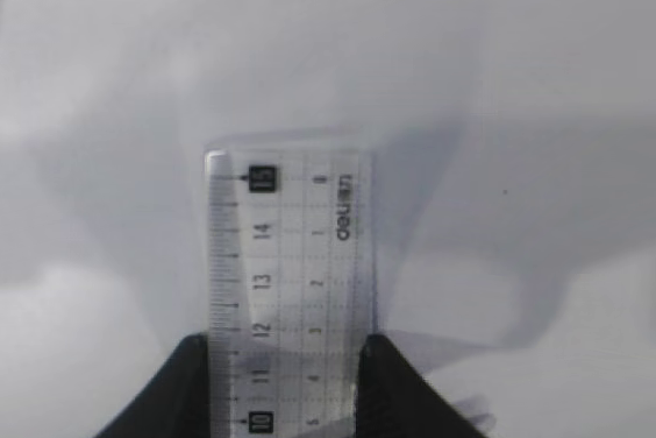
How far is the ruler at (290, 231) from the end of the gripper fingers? Estimated at 0.028 m.
